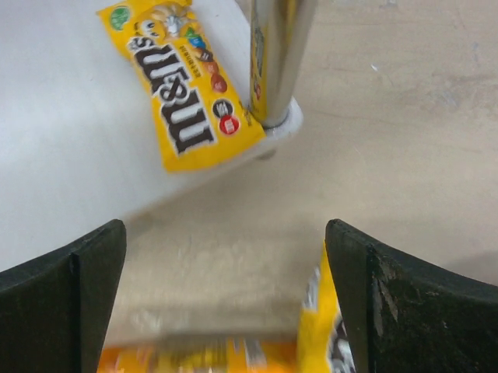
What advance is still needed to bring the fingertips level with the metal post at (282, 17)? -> 5.0 centimeters
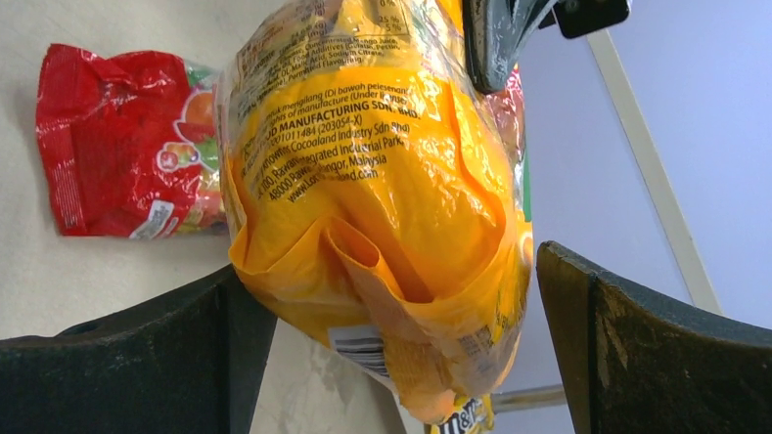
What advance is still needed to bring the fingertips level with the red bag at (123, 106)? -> 16.8 centimeters
